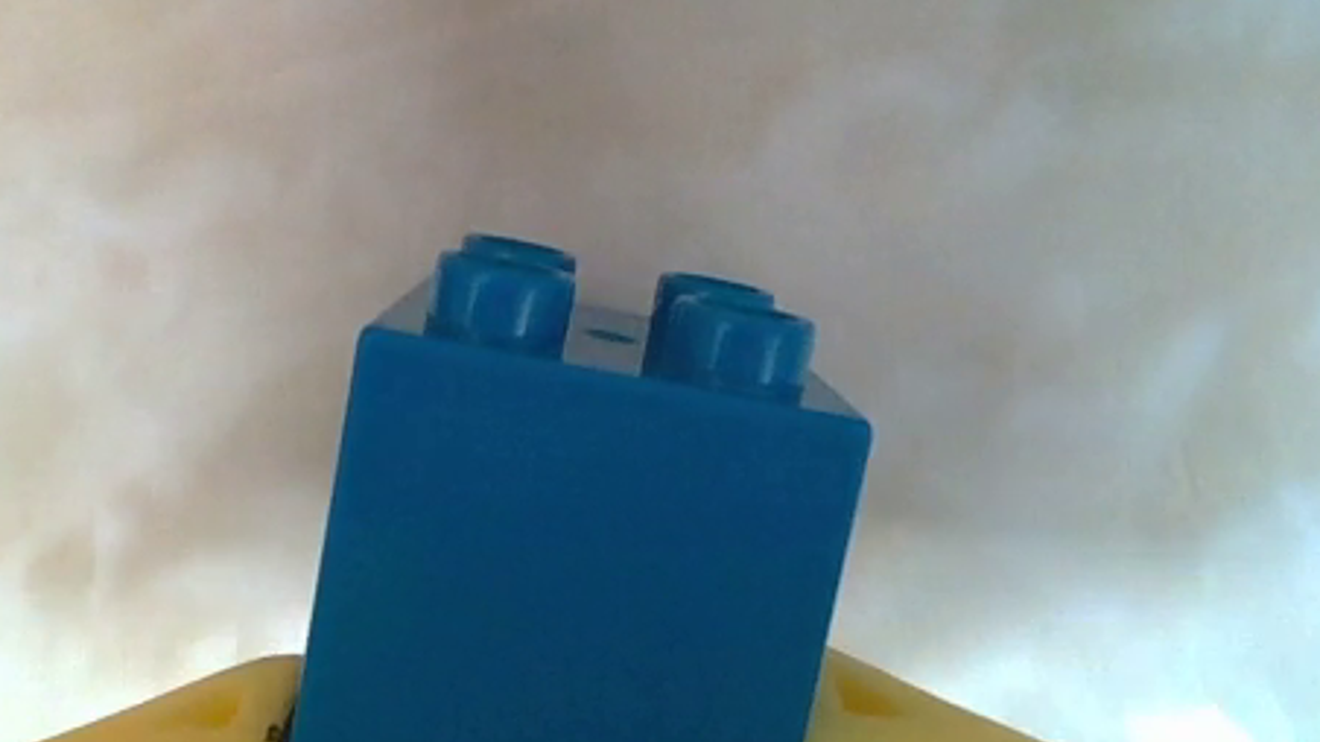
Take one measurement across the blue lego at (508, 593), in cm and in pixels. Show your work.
Actual size ≈ 3.1 cm
Edge pixels: (321, 556), (822, 656)
Size in pixels = √((822 − 321)² + (656 − 556)²) = 511 px
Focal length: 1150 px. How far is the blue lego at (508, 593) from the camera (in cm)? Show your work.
Depth = focal length × actual size ÷ size in pixels = 1150 × 3.1 ÷ 511 = 7.0 cm
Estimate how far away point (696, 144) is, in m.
0.111
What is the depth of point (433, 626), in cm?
7.1
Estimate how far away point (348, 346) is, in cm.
11.7
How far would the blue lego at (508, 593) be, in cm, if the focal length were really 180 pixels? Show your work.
Depth = focal length × actual size ÷ size in pixels = 180 × 3.1 ÷ 511 = 1.1 cm
